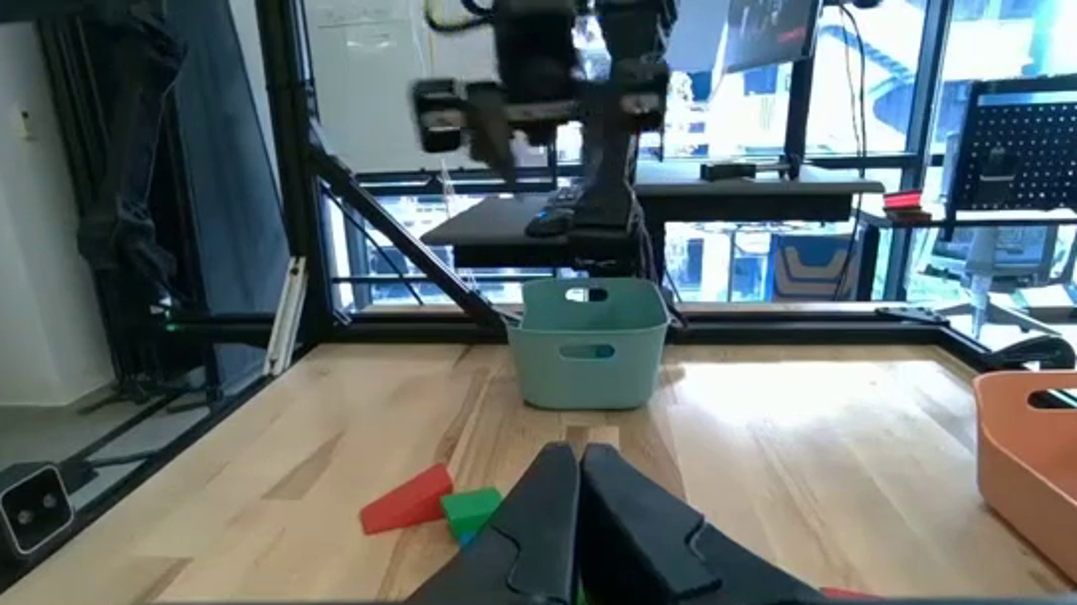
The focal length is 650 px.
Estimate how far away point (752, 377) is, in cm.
65.2
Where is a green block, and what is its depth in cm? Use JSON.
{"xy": [471, 506], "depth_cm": 40.8}
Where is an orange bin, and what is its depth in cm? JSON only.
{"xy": [1060, 455], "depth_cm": 43.3}
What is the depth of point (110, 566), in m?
0.394
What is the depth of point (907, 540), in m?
0.396
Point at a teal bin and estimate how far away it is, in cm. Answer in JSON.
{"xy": [590, 338], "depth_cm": 55.0}
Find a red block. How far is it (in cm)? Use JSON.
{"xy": [409, 506], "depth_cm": 42.5}
